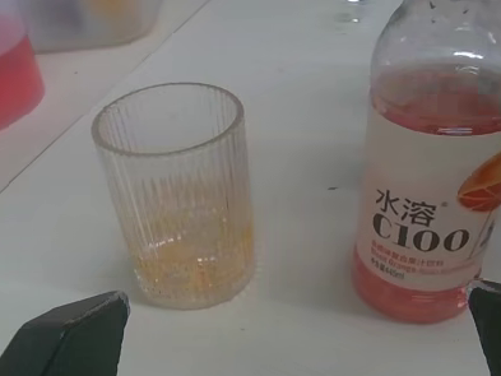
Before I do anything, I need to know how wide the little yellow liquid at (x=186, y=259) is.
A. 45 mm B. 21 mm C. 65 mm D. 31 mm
C
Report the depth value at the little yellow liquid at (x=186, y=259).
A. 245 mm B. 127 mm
A
